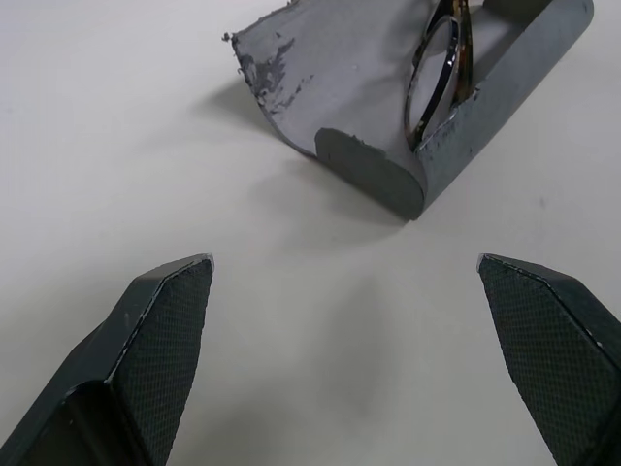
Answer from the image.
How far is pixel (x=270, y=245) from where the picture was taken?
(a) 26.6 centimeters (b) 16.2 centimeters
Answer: b
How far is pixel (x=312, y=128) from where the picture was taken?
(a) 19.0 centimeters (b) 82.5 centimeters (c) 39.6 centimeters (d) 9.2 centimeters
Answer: a
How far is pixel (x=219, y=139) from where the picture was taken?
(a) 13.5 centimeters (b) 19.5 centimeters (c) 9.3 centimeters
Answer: b
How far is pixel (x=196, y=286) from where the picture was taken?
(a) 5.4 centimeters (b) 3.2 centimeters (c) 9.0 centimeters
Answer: c
